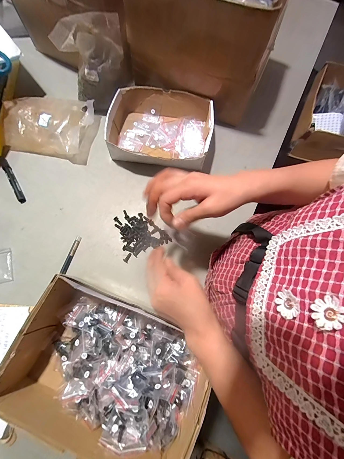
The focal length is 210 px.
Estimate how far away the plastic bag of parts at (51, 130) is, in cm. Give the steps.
Opposite edges: (2, 120), (99, 128)
Physical size: about 24.8 cm
Apparent size = sqrt((99 - 2)^2 + (128 - 120)^2) = 97 px
Depth = focal length * physical size / apparent size = 210 * 24.8 / 97 = 53.7 cm
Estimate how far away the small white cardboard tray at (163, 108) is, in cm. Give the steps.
Opposite edges: (106, 120), (213, 134)
Physical size: about 27.4 cm
Apparent size = sqrt((213 - 106)^2 + (134 - 120)^2) = 108 px
Depth = focal length * physical size / apparent size = 210 * 27.4 / 108 = 53.3 cm
